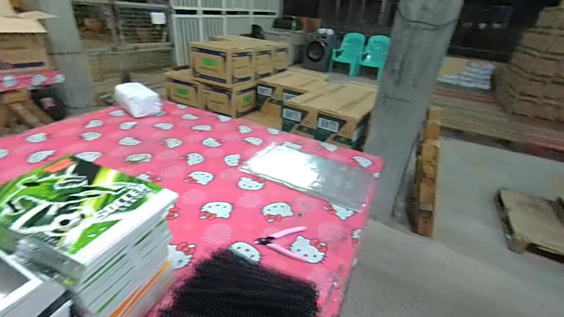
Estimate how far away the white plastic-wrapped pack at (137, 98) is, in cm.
124.0
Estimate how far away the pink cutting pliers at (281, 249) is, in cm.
64.0
